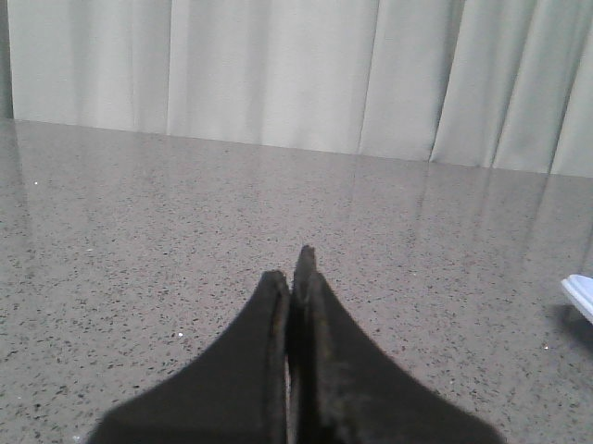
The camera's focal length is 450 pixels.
How much distance separates the camera from the spot at 487,308? I need it in millimetres. No need to be exact.
326 mm or so.
Give the depth of the spot at 27,240 relative to the camera. I need it in millimetres. No need to be exact.
The camera is 363 mm from the spot at 27,240.
the depth at the spot at 166,63? I need it in millimetres. No need to be exact.
The spot at 166,63 sits about 701 mm away.
What's the camera depth reading for the spot at 139,346? I need it in millimetres. No need to be exact.
About 254 mm from the camera.
So is the spot at 419,351 further from the camera than 130 mm, would you say?
Yes
Please tell me the depth of the spot at 92,360 as seen from the camera. I need it in millimetres. No need to be exact.
Roughly 241 mm from the viewpoint.
I'd like the distance from the camera to the spot at 561,164. I need it in millimetres. No need to be exact.
I'd say 742 mm.
